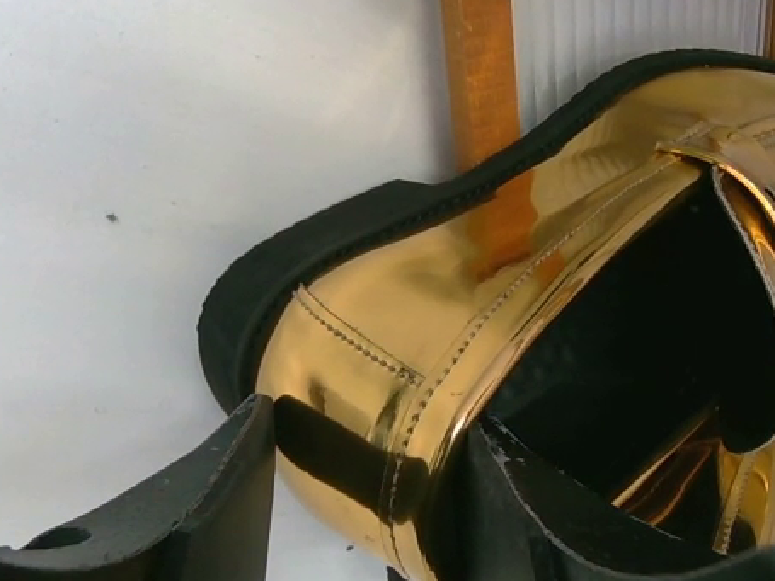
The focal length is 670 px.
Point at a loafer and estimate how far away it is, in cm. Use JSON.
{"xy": [503, 302], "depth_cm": 14.2}
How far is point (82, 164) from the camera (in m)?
0.16
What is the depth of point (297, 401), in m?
0.15
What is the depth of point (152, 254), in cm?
17.3
